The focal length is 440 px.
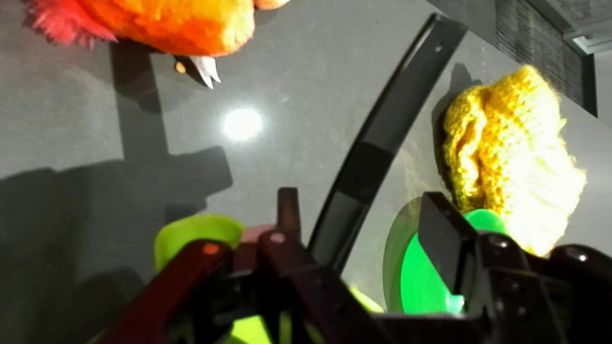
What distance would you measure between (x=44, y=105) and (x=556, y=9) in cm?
378.1

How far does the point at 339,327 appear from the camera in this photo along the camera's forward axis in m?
0.084

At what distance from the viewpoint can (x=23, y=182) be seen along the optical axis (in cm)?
17.6

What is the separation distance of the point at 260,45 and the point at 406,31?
167 mm

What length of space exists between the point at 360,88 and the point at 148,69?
16.7 cm

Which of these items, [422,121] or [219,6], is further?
[422,121]

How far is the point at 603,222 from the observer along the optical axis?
72.6cm

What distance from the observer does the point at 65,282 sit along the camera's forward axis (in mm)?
184

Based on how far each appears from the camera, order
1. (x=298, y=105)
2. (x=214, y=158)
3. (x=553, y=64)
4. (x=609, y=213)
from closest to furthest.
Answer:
(x=214, y=158), (x=298, y=105), (x=609, y=213), (x=553, y=64)

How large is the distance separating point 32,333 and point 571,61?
4.252 meters

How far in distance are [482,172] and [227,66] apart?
253 millimetres

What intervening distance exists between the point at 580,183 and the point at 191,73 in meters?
0.392

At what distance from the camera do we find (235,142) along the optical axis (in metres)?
0.250

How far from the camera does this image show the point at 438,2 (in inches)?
90.90

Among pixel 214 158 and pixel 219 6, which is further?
pixel 214 158

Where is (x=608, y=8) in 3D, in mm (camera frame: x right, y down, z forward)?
(2165, -1176, 3253)

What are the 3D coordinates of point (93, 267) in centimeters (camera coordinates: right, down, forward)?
(-9.6, 4.3, 19.3)

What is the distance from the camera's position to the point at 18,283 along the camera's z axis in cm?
17.3

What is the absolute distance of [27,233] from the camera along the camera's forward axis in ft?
0.577

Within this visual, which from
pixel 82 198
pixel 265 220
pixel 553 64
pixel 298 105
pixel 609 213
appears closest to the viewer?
pixel 82 198

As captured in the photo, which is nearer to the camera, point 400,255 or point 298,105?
point 298,105

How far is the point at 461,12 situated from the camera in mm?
2474

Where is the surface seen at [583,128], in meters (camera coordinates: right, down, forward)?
(0.424, -0.067, 0.690)
